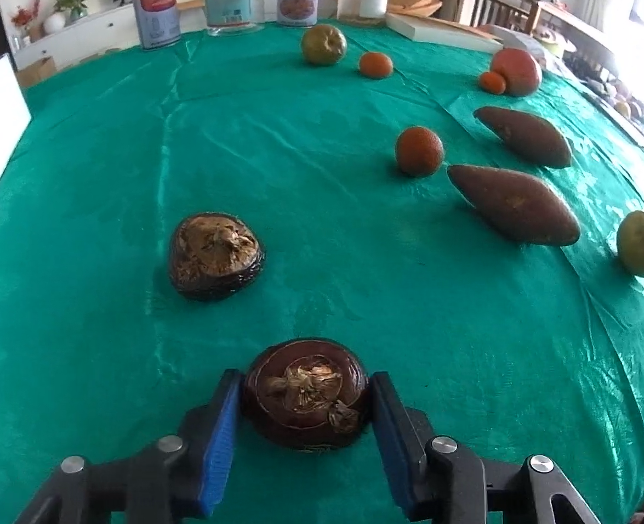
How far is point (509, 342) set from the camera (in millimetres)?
140

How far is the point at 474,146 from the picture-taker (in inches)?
9.55

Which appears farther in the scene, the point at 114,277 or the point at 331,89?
the point at 331,89

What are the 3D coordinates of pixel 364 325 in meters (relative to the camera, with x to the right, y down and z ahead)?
(0.018, 0.027, 0.141)

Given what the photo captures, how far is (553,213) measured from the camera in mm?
157

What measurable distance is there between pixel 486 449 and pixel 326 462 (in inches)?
2.58

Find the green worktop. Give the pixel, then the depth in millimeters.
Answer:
(90, 160), 207 millimeters

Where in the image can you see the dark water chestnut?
(306,393)

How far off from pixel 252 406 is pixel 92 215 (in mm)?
156

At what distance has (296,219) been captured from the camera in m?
0.18

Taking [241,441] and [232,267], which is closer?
[241,441]

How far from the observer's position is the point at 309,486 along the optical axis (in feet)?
0.33

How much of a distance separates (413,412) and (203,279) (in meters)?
0.09

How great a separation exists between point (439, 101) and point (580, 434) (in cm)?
29.6

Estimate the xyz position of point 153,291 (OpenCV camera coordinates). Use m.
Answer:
(-0.078, 0.012, 0.144)

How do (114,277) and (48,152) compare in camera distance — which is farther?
(48,152)

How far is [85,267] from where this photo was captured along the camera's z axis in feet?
0.49

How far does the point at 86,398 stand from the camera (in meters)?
0.11

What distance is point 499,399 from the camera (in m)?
0.12
